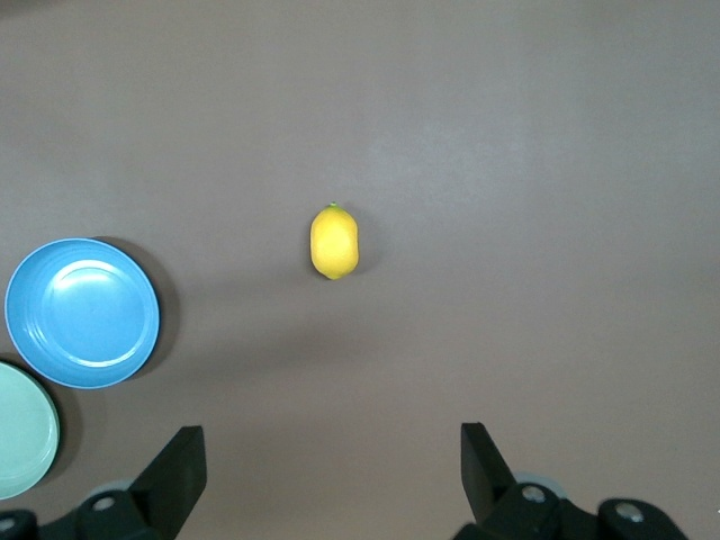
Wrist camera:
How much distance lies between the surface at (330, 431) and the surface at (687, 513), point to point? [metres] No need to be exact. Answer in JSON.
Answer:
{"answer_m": 0.53}
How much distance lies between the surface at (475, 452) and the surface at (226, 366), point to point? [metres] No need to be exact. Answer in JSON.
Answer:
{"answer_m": 0.52}
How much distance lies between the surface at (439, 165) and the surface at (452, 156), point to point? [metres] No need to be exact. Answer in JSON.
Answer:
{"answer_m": 0.02}
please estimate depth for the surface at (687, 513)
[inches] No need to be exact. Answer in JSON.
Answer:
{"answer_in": 24}
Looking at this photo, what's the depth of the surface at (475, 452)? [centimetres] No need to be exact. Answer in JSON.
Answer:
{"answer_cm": 13}
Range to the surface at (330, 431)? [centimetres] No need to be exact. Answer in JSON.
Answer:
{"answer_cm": 61}
